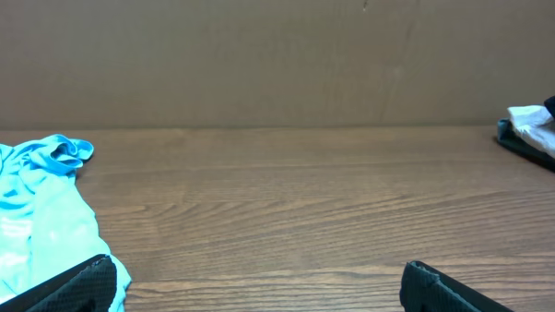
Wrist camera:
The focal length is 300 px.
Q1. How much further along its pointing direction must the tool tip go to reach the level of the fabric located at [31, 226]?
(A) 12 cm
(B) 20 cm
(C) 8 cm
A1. B

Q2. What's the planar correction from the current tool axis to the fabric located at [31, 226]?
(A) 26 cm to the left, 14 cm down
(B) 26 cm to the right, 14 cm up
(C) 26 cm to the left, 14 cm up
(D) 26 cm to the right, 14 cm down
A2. A

